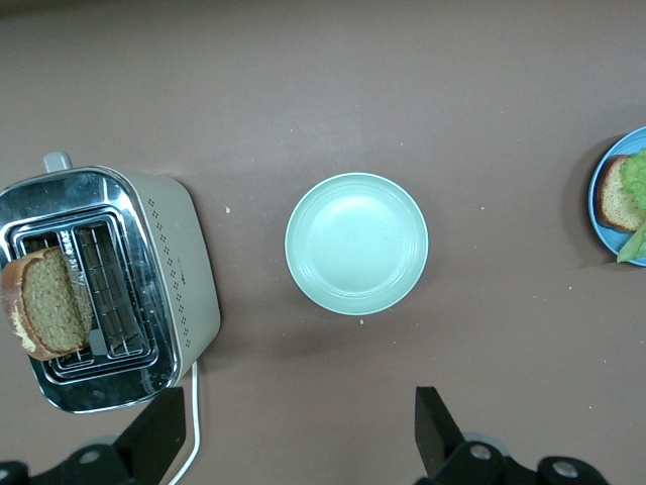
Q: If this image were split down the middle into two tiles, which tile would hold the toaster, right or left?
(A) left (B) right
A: (A) left
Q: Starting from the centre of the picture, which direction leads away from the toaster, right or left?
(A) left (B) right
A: (B) right
